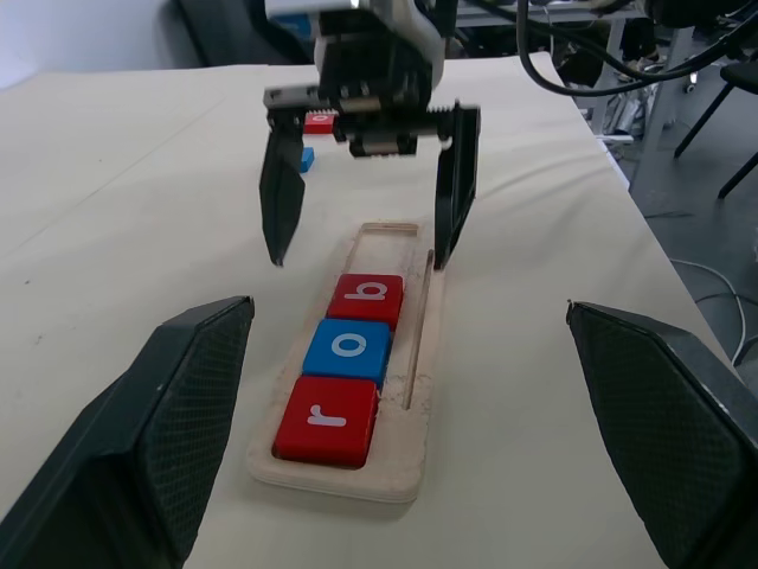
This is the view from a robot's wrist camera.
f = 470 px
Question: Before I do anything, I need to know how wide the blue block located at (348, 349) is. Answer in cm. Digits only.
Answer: 3.0

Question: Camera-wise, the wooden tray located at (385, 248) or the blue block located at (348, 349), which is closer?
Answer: blue block

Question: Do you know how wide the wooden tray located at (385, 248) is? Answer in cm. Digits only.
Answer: 5.6

